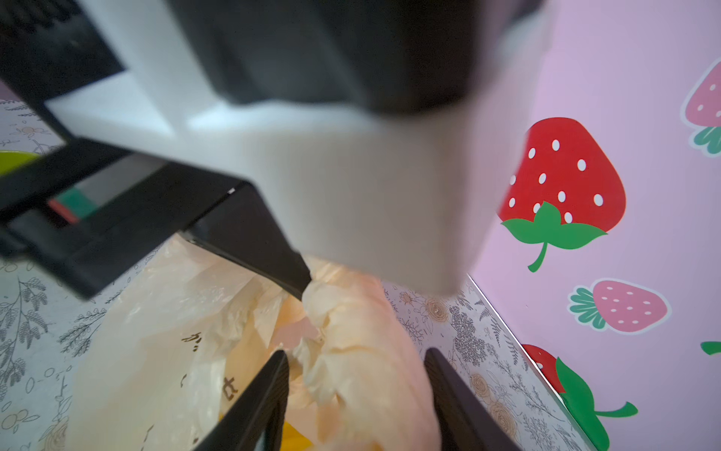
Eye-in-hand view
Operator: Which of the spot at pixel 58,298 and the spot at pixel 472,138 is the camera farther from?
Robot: spot at pixel 58,298
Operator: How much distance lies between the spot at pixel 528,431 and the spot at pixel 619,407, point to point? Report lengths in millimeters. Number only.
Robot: 141
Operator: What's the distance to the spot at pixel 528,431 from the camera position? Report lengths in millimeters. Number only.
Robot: 331
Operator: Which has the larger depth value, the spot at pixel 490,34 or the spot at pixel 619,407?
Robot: spot at pixel 619,407
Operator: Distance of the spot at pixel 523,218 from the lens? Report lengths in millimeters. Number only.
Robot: 431
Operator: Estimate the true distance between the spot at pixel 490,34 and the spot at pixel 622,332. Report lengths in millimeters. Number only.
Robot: 497
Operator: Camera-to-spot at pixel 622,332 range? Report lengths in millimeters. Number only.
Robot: 342
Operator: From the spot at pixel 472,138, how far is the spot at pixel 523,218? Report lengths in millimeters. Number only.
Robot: 490
